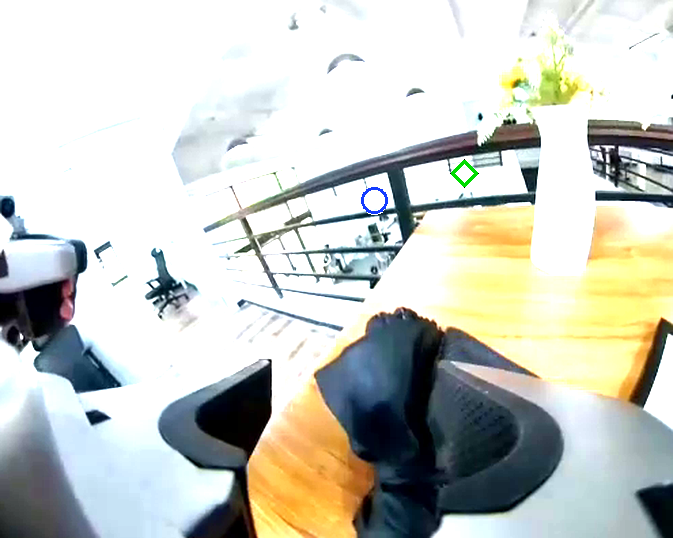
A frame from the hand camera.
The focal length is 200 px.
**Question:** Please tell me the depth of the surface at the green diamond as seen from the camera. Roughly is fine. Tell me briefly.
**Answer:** Depth: 4.9m.

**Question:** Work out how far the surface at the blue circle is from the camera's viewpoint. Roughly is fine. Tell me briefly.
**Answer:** The depth is 6.8m.

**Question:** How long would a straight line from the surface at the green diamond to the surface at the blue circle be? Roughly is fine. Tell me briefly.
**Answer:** It's about 3.1m.

